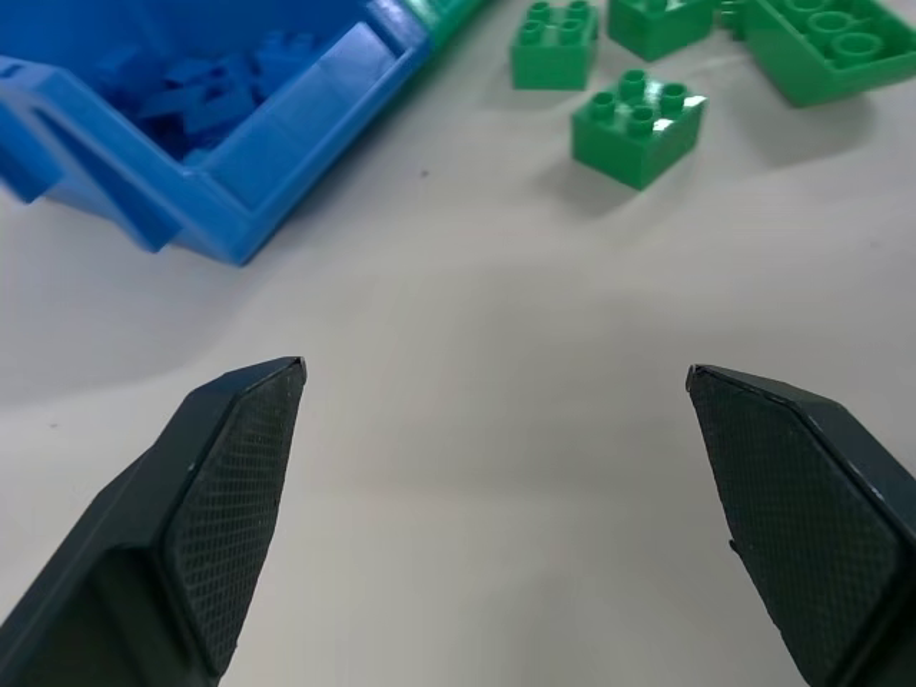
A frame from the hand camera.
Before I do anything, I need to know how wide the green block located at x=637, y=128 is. About 3.8 centimeters
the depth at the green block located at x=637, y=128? About 18.2 centimeters
